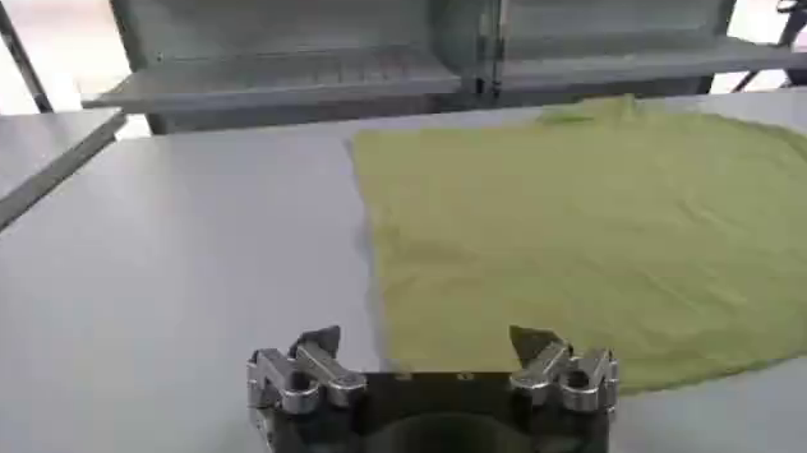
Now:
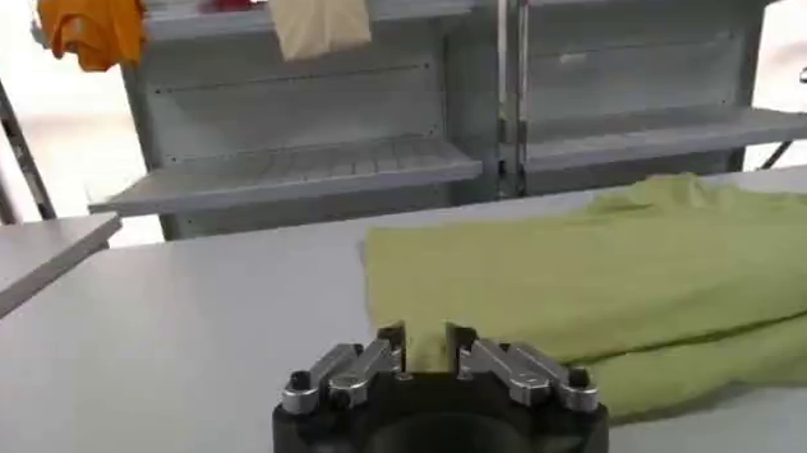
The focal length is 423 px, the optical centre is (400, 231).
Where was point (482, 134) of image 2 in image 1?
[462, 50]
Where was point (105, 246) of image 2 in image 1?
[113, 140]
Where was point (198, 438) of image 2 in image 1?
[239, 262]
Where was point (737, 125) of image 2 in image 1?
[708, 53]
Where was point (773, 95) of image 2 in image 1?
[749, 22]
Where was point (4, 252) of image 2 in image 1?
[30, 139]
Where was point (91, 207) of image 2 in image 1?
[83, 103]
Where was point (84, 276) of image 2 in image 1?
[113, 161]
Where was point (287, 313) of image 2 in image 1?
[292, 191]
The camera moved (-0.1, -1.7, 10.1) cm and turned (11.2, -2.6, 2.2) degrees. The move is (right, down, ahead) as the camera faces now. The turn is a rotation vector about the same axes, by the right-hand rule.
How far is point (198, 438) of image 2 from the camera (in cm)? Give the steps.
Same point in image 1: (239, 262)
Lens distortion: small
Without the rotation = (239, 262) rotated by (-11.2, 2.6, -2.2) degrees = (258, 352)
Shift in y = 352 - 438 = -86 px
Pixels from centre = 352 - 231 = 121 px
Depth = (focal length * move down - pixels from centre * move ahead) / shift = (423 * (-1.7) - 121 * 10.1) / (-86) = (-719.1 - 1222.1) / (-86) = -1941.2 / (-86) = 22.6 cm
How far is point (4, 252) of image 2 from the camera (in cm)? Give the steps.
Same point in image 1: (30, 139)
Lens distortion: small
Without the rotation = (30, 139) rotated by (-11.2, 2.6, -2.2) degrees = (68, 238)
Shift in x = 68 - 4 = 64 px
Pixels from centre = 68 - 400 = -332 px
Depth = (focal length * move right - pixels from centre * move ahead) / shift = (423 * (-0.1) - (-332) * 10.1) / 64 = (-42.3 - (-3353.2)) / 64 = 3310.9 / 64 = 51.7 cm
